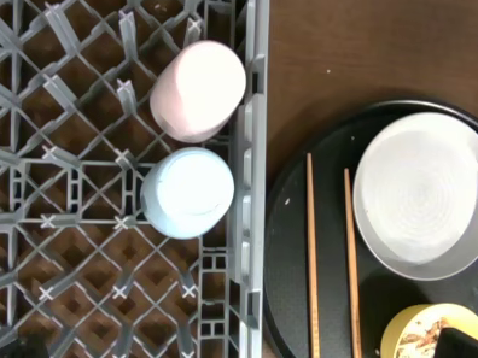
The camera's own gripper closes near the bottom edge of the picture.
how far left-right is the chopstick located at (347,177) relative to the hand
=> It comes to 112 mm to the right.
Tool tip moves 200 mm along its heading. Still short of the yellow bowl located at (465,315) afterwards? True or false?
=> true
The chopstick located at (347,177): how far in front of the fingers, along the direction the hand points?
=> That'd be 335 mm.
Please say if the yellow bowl located at (465,315) is on the left or right of the tool.
=> That's right.
